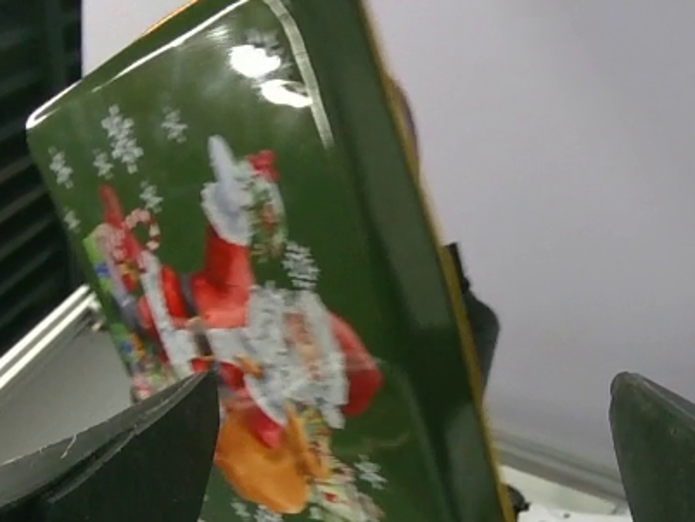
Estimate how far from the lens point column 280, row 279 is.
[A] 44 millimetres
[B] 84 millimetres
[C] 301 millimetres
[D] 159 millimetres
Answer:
[D]
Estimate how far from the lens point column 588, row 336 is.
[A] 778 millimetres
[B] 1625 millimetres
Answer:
[A]
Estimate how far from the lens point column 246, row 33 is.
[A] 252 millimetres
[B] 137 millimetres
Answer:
[B]
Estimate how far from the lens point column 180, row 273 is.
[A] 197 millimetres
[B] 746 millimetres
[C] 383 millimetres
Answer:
[A]
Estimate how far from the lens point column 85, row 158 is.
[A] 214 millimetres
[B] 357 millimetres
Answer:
[A]
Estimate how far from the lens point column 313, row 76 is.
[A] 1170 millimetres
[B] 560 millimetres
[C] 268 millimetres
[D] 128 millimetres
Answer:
[D]
